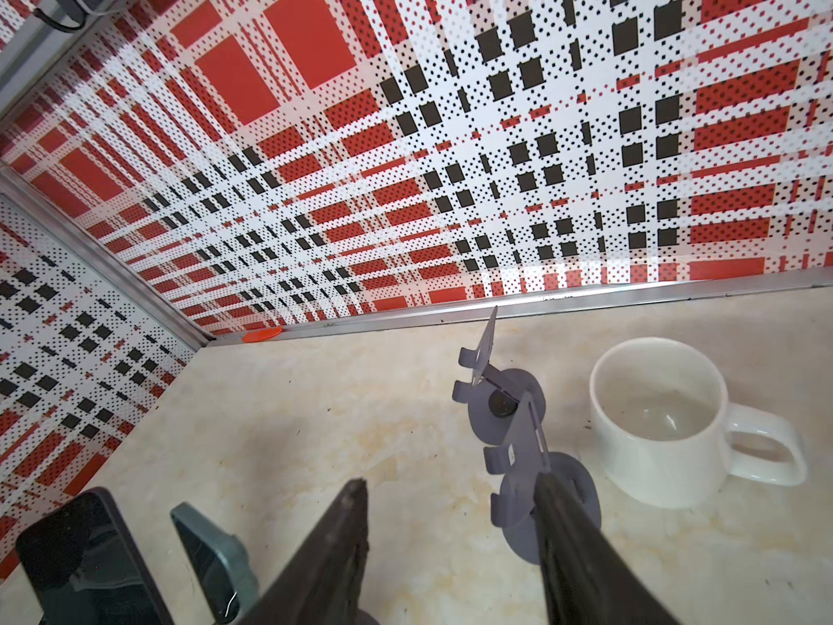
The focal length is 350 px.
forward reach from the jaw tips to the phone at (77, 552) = 9.9 cm.
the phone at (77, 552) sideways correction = 28.1 cm to the left.
